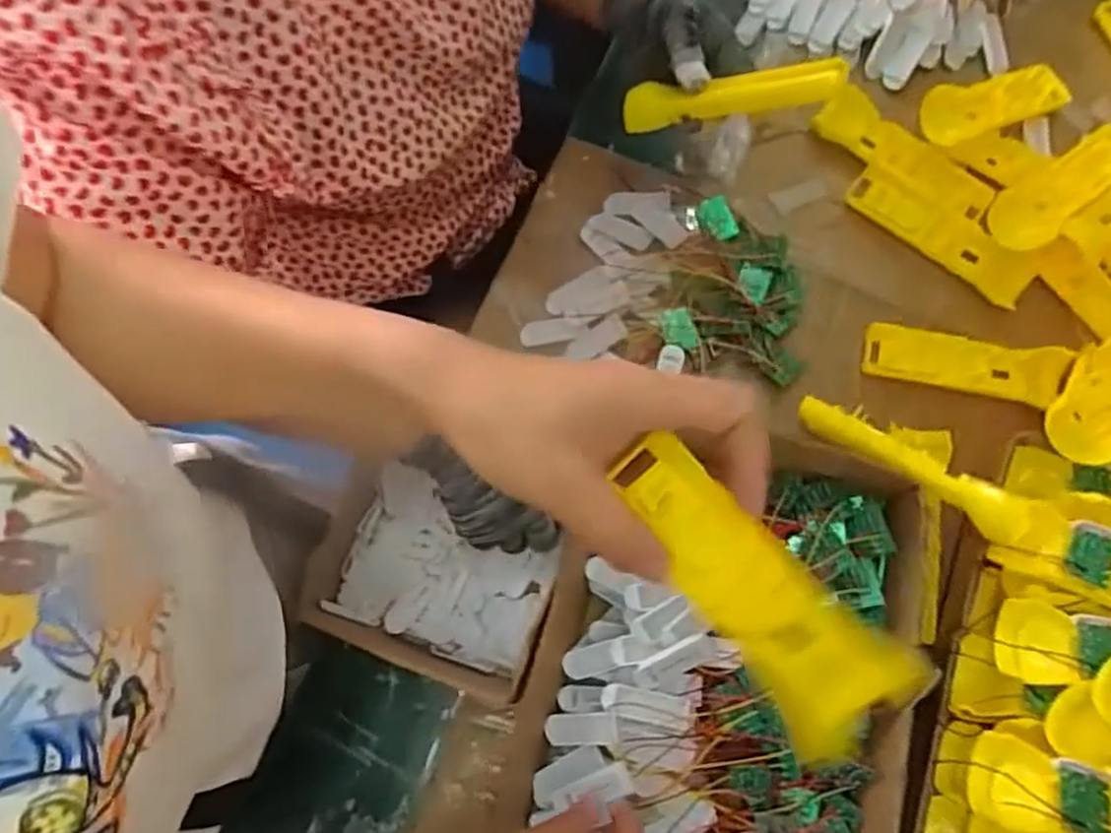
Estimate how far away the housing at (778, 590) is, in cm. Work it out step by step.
Opposite edges: (631, 449), (867, 719)
Physical span ~ 15.9 cm
Span in the image = sqrt((867 - 631)**2 + (719 - 449)**2) = 359 px
Focal length ~ 730 px
Distance = focal length * physical span / span in the image = 730 * 15.9 / 359 = 32.3 cm
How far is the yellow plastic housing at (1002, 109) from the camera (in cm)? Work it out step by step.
Opposite edges: (919, 128), (1062, 80)
Physical span ~ 12.9 cm
Span in the image = sqrt((1062 - 919)**2 + (128 - 80)**2) = 151 px
Distance = focal length * physical span / span in the image = 730 * 12.9 / 151 = 62.4 cm
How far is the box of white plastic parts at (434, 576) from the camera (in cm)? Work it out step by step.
Opposite edges: (329, 529), (540, 625)
Physical span ~ 17.2 cm
Span in the image = sqrt((540 - 329)**2 + (625 - 529)**2) = 232 px
Distance = focal length * physical span / span in the image = 730 * 17.2 / 232 = 54.1 cm
